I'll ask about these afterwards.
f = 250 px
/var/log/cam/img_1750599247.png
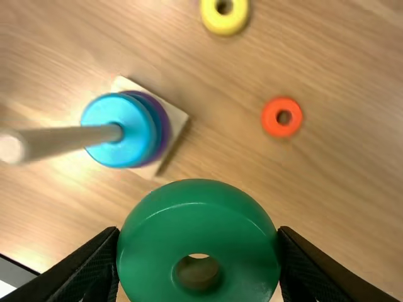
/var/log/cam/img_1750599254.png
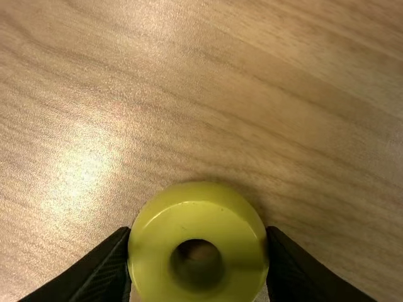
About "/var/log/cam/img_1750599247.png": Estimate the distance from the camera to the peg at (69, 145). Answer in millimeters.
About 125mm

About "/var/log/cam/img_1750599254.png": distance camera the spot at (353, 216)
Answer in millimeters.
About 93mm

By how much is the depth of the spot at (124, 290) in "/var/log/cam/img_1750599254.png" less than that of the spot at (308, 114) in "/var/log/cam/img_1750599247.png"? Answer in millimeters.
188mm

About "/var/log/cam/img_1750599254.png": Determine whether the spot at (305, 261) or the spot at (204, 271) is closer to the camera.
The spot at (305, 261)

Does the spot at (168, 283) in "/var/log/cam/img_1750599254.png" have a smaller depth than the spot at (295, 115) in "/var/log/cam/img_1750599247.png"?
Yes

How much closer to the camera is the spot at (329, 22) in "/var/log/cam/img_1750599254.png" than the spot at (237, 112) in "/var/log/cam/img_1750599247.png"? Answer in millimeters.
185mm

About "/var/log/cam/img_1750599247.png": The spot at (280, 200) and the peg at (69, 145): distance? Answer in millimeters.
About 238mm

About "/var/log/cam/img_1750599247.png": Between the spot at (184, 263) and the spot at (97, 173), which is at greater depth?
The spot at (97, 173)

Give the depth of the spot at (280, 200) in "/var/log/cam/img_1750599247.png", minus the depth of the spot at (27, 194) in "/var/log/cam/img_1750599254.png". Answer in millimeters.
190mm

